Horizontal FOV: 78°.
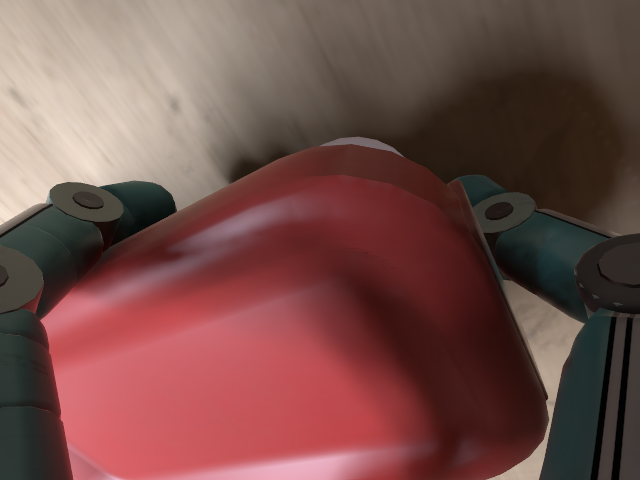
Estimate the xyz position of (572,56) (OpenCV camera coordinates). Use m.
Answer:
(0.068, -0.050, 0.106)

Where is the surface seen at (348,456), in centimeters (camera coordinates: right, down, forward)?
(0.8, 6.2, 11.2)

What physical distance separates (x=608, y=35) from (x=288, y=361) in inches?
4.60

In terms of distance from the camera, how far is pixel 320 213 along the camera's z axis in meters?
0.066

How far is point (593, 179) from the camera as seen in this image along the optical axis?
122mm

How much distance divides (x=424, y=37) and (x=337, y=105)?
3.1cm

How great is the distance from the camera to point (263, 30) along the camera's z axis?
0.115 metres

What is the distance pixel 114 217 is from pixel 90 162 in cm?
7.1

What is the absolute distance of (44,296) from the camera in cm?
7.4

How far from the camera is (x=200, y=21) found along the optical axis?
117 millimetres

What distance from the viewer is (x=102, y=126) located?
0.141 m

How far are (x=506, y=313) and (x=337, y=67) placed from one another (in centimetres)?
8.4

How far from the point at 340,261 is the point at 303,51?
7.3 cm

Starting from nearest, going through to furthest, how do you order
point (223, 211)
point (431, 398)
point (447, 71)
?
point (223, 211) < point (431, 398) < point (447, 71)

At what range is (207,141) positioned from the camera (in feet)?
0.449

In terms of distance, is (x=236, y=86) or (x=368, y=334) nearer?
(x=368, y=334)

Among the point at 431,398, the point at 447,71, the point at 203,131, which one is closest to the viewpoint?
the point at 431,398

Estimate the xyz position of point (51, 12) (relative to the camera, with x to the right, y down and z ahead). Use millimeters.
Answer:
(-84, -71, 122)

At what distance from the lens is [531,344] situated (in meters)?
0.162

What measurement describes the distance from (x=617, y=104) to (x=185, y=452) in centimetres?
16.7

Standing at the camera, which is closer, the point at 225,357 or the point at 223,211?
the point at 223,211

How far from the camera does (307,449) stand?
114 millimetres

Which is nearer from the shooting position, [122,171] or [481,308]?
[481,308]
